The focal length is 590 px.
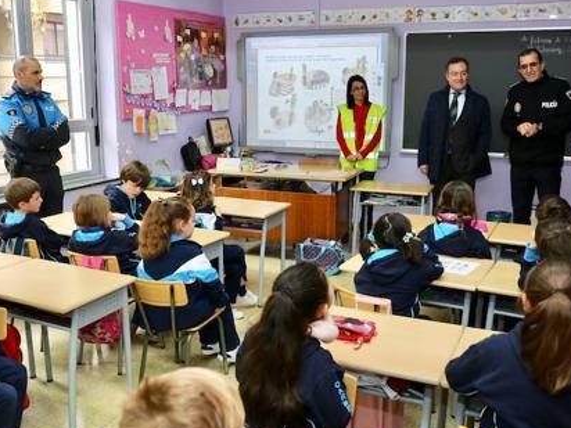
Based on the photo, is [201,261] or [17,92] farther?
[17,92]

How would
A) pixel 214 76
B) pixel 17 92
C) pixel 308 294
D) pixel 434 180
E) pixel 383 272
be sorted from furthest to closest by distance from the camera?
pixel 214 76 → pixel 434 180 → pixel 17 92 → pixel 383 272 → pixel 308 294

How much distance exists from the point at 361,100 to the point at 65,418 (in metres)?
3.87

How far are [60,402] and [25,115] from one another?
2081mm

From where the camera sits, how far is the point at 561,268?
1.68 metres

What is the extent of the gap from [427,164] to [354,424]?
10.8 ft

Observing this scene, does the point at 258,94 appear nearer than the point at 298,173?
No

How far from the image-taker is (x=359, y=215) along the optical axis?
5.46 m

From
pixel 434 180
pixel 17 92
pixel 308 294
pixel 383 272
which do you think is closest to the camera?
pixel 308 294

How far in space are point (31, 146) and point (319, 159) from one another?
2.99m

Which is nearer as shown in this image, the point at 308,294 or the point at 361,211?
the point at 308,294

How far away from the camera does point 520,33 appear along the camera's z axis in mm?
5397

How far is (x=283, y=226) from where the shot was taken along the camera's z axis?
15.4ft

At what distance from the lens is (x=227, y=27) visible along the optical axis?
6.72 meters

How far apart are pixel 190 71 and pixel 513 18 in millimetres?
3207

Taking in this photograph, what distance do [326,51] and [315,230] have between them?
6.52 ft

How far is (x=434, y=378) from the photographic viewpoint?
186 centimetres

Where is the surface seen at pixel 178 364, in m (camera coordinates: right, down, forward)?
(-0.60, 0.85, 3.35)

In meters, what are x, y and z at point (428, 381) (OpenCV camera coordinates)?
(0.45, 0.52, 1.86)

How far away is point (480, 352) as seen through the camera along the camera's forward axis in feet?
5.50

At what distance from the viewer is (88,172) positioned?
540 centimetres

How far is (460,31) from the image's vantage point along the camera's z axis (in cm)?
562

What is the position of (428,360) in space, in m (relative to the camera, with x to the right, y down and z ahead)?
(0.48, 0.49, 1.98)
